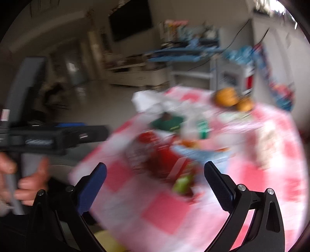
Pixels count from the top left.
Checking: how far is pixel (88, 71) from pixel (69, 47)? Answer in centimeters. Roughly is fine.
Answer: 137
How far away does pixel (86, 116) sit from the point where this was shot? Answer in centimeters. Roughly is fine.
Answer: 155
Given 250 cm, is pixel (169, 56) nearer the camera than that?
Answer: yes
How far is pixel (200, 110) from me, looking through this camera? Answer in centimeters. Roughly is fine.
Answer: 21
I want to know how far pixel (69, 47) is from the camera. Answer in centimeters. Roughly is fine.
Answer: 277
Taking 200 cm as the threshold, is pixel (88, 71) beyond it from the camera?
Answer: yes
